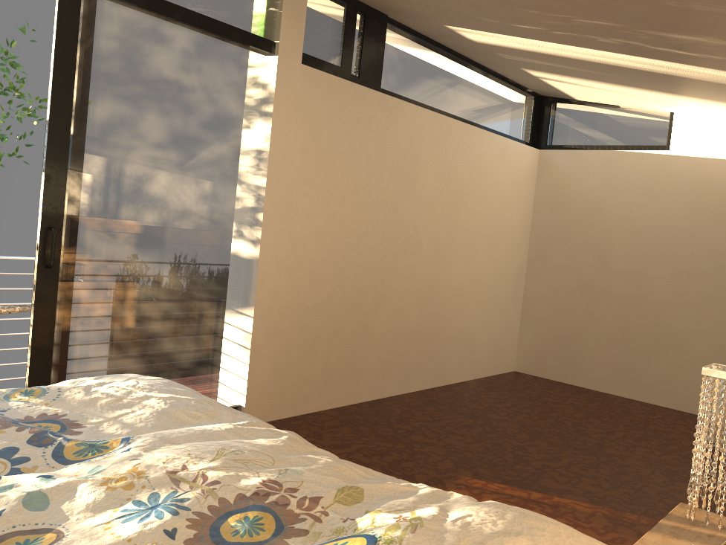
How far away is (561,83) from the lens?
16.2 feet

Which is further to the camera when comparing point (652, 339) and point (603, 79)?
point (652, 339)

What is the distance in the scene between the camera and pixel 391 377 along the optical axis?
14.7 ft

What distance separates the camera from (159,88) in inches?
120

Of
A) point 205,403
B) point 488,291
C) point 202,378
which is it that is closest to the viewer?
point 205,403

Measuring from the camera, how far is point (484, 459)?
3.38 meters

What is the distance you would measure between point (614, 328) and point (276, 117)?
3271mm

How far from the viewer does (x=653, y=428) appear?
14.0 feet

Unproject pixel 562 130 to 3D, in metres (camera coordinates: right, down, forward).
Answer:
(1.74, -1.24, 5.62)

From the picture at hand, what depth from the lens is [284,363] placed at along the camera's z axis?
376cm

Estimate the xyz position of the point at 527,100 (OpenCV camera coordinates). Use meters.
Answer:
(1.43, -1.50, 5.59)

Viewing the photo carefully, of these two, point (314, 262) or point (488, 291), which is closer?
point (314, 262)

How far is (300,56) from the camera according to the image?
3574 mm

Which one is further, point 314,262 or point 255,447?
point 314,262

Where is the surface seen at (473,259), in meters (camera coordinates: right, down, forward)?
(0.87, -0.10, 5.09)

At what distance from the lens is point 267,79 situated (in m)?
3.48

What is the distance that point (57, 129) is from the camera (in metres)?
2.74

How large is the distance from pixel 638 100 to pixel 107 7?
374 centimetres

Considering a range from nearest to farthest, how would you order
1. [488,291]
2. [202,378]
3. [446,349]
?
1. [202,378]
2. [446,349]
3. [488,291]

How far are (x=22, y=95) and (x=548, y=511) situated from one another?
18.6ft

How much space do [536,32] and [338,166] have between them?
136 centimetres

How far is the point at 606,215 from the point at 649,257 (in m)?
0.49

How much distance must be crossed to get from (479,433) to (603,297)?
80.9 inches
